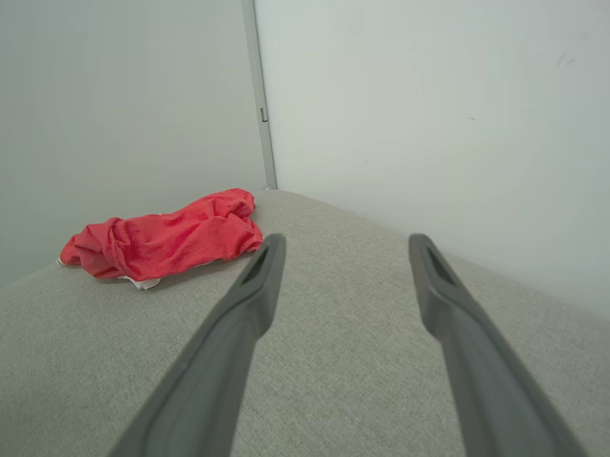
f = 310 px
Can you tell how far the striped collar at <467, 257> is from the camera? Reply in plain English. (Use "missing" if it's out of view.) missing
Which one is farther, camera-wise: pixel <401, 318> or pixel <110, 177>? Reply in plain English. Pixel <110, 177>.
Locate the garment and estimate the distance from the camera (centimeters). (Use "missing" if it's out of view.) <166, 238>, 39.0 centimetres
